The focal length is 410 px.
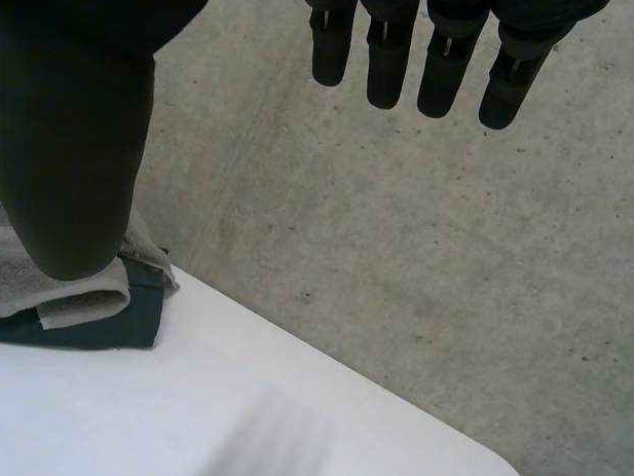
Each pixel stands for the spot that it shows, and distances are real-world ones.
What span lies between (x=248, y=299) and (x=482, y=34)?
1.888 ft

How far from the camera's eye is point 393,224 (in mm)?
665

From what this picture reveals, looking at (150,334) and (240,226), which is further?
(240,226)

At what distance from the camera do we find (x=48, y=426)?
33.3 cm

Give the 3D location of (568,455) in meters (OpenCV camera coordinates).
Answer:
(0.404, 0.350, 0.646)

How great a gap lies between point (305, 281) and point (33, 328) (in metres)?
0.403

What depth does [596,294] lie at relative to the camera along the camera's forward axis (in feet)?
2.008

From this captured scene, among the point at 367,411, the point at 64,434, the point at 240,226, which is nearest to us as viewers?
the point at 64,434

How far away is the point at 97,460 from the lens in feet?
1.072

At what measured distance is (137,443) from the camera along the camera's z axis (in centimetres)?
35.8

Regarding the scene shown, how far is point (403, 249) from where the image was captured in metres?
0.666

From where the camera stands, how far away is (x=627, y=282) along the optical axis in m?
0.601

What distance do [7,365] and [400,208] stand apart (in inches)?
21.17

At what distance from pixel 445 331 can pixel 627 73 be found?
1.512 feet

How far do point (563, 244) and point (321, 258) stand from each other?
1.242 feet

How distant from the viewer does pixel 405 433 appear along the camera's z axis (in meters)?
0.588

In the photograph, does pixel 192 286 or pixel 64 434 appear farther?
pixel 192 286

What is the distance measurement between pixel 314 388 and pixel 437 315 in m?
0.234

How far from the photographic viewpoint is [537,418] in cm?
65.0

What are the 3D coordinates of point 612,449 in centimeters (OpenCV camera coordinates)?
(46.3, 33.2, 63.2)

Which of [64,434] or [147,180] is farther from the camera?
[147,180]

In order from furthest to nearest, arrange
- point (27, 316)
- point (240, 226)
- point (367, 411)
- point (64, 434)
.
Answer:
point (240, 226), point (367, 411), point (27, 316), point (64, 434)

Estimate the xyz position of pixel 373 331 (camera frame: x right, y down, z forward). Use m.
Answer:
(0.096, 0.160, 0.692)
